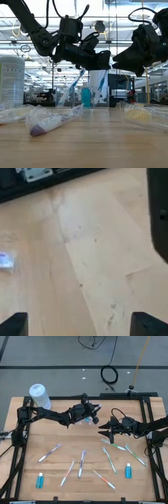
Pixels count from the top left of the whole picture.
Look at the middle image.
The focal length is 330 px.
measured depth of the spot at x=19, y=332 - 8.4 centimetres
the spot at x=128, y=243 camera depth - 38.5 centimetres
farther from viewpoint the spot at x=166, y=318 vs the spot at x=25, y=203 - the spot at x=25, y=203
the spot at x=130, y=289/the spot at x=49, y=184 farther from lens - the spot at x=49, y=184
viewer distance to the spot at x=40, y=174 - 59.5 centimetres
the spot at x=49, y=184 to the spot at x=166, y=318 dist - 38.3 centimetres
